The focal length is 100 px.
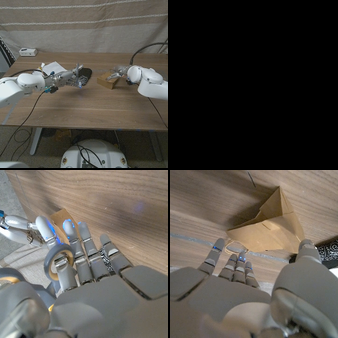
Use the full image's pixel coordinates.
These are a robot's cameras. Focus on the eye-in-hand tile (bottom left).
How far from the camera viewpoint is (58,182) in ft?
1.003

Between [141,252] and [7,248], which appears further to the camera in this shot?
[7,248]

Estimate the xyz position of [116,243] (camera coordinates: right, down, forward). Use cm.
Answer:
(7.8, -2.4, 26.5)

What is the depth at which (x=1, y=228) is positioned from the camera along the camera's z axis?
0.868ft

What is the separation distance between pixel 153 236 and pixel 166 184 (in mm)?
74

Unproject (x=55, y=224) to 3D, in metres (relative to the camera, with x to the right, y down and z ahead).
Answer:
(-0.092, -0.087, 0.326)

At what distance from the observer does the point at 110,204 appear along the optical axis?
0.222 m

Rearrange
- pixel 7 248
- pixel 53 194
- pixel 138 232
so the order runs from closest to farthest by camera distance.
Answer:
pixel 138 232 → pixel 53 194 → pixel 7 248

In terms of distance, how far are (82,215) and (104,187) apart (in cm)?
10.6

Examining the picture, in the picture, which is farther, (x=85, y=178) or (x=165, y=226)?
(x=85, y=178)

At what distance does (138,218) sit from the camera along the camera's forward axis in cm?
19.7

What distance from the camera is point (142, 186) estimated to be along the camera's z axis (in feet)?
0.553

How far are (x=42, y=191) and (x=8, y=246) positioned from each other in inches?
27.56

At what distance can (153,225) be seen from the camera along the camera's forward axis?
0.186 meters

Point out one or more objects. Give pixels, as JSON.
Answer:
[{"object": "scissors", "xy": [61, 261]}]

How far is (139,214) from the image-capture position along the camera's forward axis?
0.631 feet

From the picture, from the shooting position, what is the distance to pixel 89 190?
0.241 m

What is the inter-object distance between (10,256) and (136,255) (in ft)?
3.321
